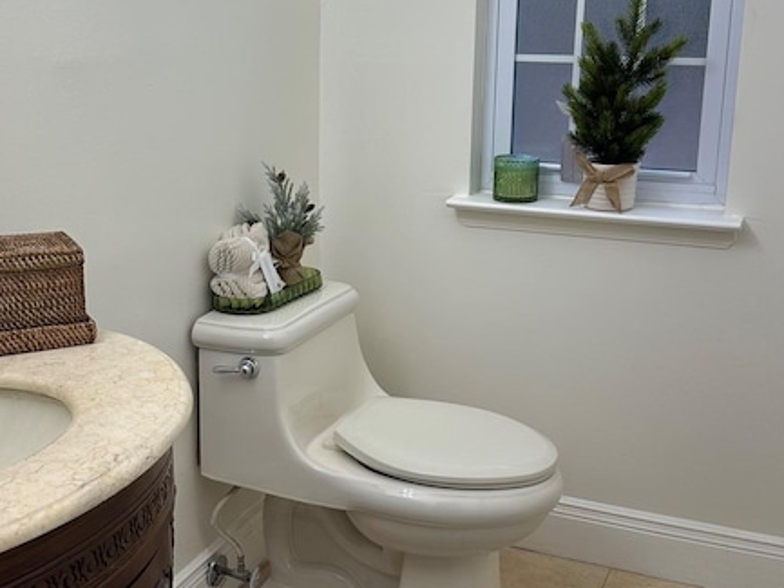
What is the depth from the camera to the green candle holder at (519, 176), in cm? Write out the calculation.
Edges: (516, 154), (516, 204)
True size parallel to the image plane: about 11.9 cm
Size in pixels = 204 - 154 = 50 px
Focal length: about 1040 px
Depth = focal length * true size / size in pixels = 1040 * 11.9 / 50 = 247.5 cm
